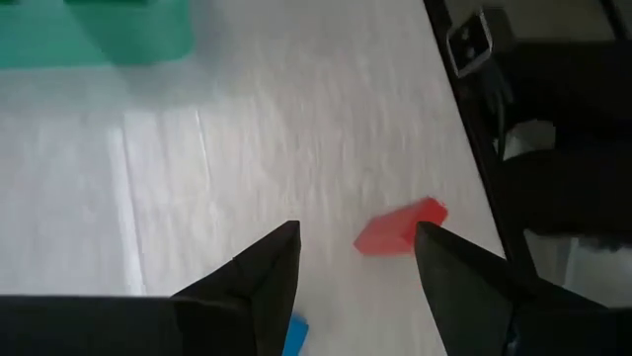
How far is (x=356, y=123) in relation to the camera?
0.271m

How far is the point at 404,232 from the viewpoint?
6.56 inches

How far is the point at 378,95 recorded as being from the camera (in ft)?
0.922

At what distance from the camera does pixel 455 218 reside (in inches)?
10.39

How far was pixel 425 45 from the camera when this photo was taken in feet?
0.991

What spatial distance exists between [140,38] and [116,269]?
162mm

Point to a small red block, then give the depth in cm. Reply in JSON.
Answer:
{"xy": [400, 226], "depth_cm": 17.7}

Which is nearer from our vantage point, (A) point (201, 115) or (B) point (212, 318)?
(B) point (212, 318)

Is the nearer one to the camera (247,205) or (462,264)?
(462,264)

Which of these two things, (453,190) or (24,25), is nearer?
(24,25)

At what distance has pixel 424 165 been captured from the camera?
0.271m

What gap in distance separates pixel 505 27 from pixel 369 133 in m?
0.138

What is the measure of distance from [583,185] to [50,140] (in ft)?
2.417

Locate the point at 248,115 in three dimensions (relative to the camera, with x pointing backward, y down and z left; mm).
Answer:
(-256, -53, 56)

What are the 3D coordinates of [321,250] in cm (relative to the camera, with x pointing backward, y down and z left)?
(-24.1, 5.2, -0.2)

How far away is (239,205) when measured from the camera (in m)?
0.239

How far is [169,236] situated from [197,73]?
0.130m

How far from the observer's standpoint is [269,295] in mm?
72
